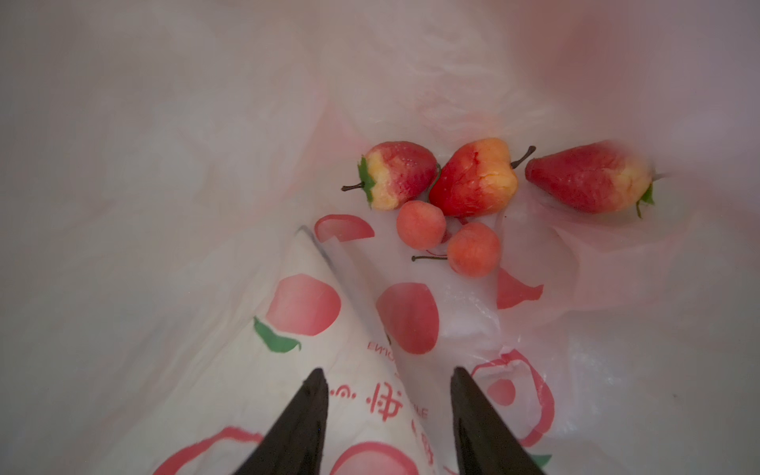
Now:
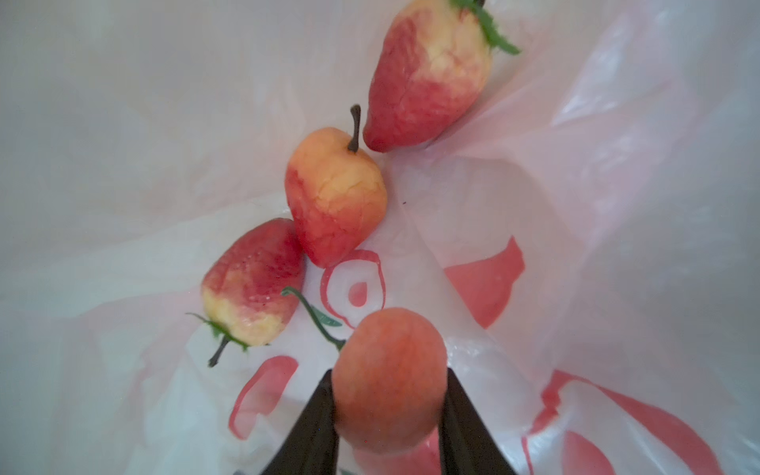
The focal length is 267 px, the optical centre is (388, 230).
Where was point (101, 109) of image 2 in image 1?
out of view
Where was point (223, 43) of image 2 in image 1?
out of view
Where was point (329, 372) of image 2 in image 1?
on the gripper
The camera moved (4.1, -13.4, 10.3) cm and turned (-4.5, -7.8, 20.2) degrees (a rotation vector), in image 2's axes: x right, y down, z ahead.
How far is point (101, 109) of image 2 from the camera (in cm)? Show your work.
Same point in image 1: out of view, so can't triangulate
Depth ~ 24.2 cm
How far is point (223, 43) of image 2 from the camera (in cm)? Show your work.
Same point in image 1: out of view, so can't triangulate
Depth ~ 22.3 cm
